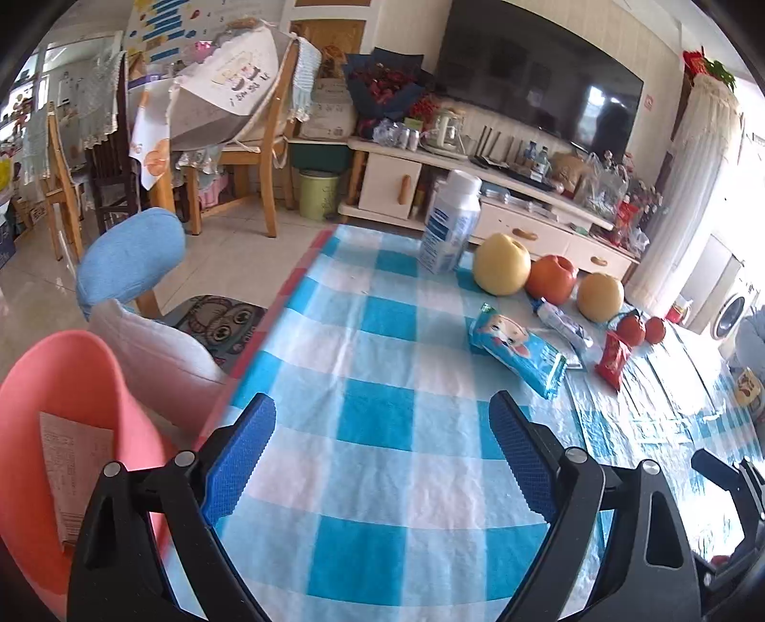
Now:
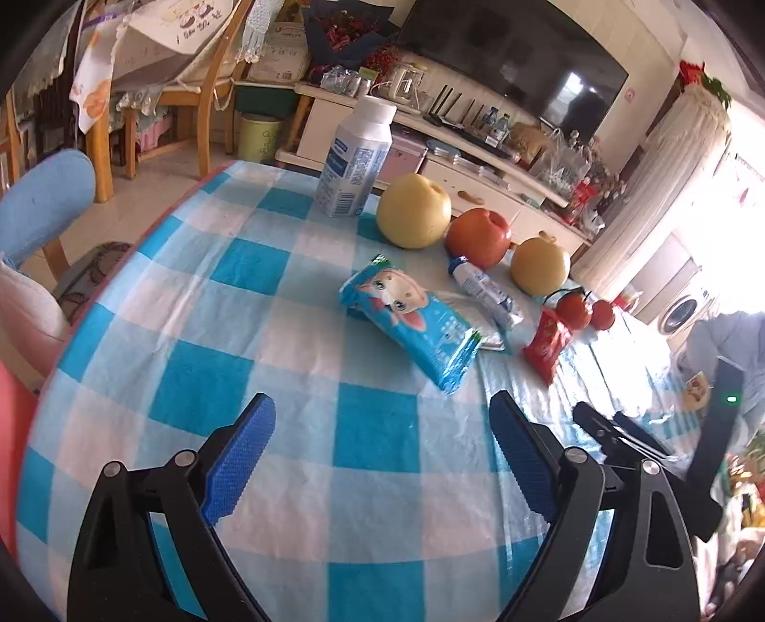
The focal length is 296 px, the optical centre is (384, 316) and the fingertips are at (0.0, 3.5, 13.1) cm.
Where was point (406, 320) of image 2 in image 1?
[518, 351]
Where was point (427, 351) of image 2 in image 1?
[534, 372]
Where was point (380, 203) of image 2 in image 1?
[475, 260]
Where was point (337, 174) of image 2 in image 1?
[440, 238]
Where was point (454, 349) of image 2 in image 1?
[551, 369]
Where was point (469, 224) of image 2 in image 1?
[543, 270]
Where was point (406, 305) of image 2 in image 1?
[515, 340]
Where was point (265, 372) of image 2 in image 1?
[425, 397]
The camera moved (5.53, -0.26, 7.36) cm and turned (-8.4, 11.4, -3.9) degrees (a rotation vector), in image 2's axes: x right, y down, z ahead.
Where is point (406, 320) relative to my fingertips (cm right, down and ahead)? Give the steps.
Match in image 1: (518, 351)
Lens distortion: too large to triangulate
Estimated depth ~ 20.4 cm
Right of the camera = (x - centre x) * depth / focal length = (406 - 384) * 20.4 / 296 = 1.5 cm
Down from the camera = (y - centre y) * depth / focal length = (320 - 316) * 20.4 / 296 = 0.3 cm
Offset = (right, down, depth) - fingertips = (1.5, 0.3, 20.4) - (0.0, 3.5, 13.1) = (1.5, -3.2, 7.3) cm
Is that point where the fingertips would close? no
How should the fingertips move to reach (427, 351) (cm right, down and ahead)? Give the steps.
Match in image 1: (534, 372)
Lens distortion: too large to triangulate
Estimated depth ~ 19.8 cm
Right of the camera = (x - centre x) * depth / focal length = (427 - 384) * 19.8 / 296 = 2.9 cm
Down from the camera = (y - centre y) * depth / focal length = (351 - 316) * 19.8 / 296 = 2.3 cm
Offset = (right, down, depth) - fingertips = (2.9, 2.3, 19.8) - (0.0, 3.5, 13.1) = (2.9, -1.2, 6.7) cm
Is that point where the fingertips would close? no
